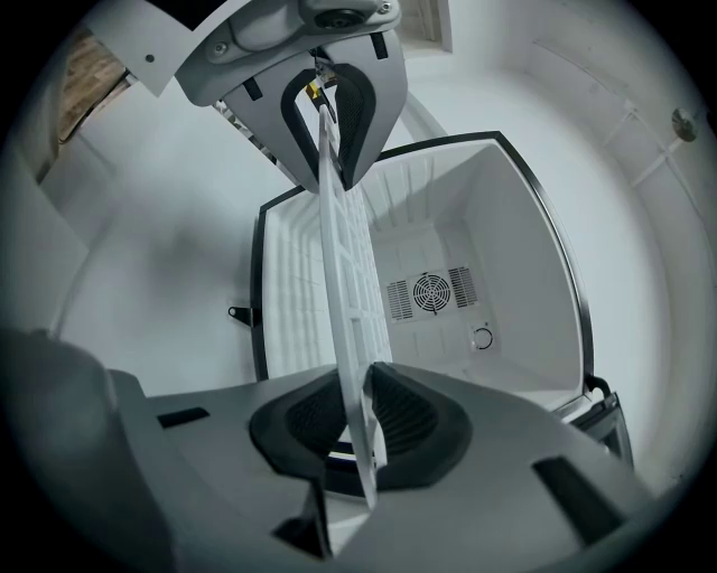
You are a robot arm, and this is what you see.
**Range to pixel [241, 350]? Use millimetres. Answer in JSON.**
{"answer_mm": 217}

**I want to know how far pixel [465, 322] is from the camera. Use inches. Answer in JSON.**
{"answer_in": 12.8}

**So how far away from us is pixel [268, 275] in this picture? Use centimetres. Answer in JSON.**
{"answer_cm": 25.0}

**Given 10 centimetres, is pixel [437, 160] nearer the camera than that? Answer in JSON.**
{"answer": false}

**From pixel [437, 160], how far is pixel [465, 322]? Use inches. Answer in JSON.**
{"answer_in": 12.5}

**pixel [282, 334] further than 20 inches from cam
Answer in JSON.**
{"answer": false}

